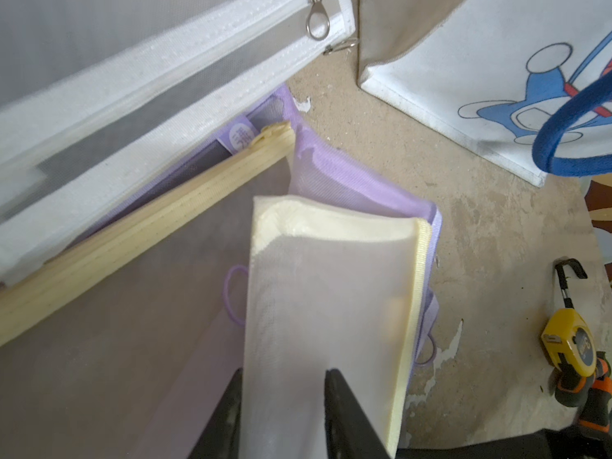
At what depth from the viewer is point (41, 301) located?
87mm

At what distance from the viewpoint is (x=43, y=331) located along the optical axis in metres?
0.093

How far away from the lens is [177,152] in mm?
113

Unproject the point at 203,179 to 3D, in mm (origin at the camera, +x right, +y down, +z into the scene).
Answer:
(-47, -21, 123)

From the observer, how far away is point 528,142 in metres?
0.307

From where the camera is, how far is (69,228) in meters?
0.089

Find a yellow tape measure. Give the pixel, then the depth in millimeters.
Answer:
(570, 347), 290 millimeters

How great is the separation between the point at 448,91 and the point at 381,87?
5.7 cm

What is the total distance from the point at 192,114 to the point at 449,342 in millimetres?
236

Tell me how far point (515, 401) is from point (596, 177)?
0.472 metres

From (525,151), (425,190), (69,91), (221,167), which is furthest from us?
(525,151)

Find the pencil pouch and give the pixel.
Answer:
(331, 294)

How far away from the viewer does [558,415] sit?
0.306 m

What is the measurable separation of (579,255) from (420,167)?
348mm

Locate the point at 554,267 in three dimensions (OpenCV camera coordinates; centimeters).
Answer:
(30.8, 4.4, 36.7)

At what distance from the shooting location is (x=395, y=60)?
0.674 ft

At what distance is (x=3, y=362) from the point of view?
84 mm

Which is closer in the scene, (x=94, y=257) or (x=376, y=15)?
(x=94, y=257)

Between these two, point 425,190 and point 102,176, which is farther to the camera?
point 425,190
